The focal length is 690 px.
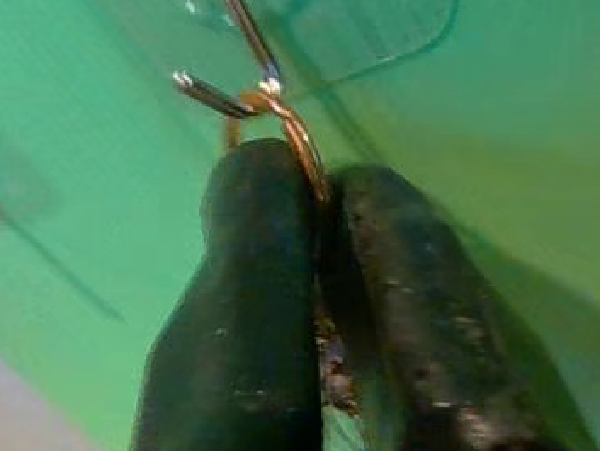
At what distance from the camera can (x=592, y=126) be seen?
3.90 inches

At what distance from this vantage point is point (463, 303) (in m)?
0.07

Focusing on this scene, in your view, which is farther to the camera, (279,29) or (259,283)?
(279,29)

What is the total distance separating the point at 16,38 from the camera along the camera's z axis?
0.422 feet

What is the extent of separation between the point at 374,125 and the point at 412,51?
0.01 meters

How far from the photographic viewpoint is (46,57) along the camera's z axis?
0.13 metres

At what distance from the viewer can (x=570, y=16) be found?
8.9cm

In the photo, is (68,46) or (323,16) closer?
(323,16)

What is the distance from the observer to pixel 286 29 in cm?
10.3

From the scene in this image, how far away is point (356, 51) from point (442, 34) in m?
0.01

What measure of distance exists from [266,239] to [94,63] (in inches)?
2.82

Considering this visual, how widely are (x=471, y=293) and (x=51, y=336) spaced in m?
0.19

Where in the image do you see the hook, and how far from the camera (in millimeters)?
(242, 19), 100 millimeters

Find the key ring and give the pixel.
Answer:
(293,131)

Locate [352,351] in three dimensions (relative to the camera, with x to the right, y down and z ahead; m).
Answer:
(0.006, 0.013, 0.076)

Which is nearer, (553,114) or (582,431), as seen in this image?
(582,431)

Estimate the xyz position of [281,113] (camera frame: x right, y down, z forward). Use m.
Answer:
(-0.003, -0.018, 0.107)

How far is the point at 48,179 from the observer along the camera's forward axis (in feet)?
0.53

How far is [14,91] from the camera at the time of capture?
0.14 meters
